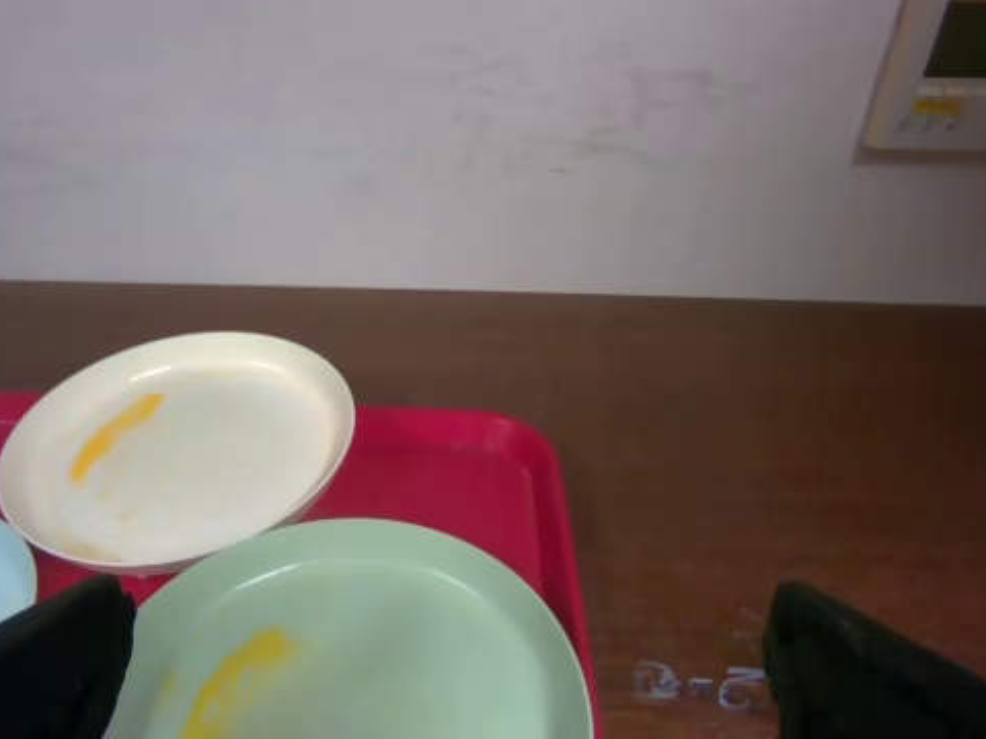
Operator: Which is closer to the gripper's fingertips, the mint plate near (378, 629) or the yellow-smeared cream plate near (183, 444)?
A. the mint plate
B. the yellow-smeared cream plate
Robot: A
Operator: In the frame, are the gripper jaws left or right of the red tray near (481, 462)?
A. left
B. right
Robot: A
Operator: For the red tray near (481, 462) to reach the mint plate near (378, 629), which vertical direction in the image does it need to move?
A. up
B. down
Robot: B
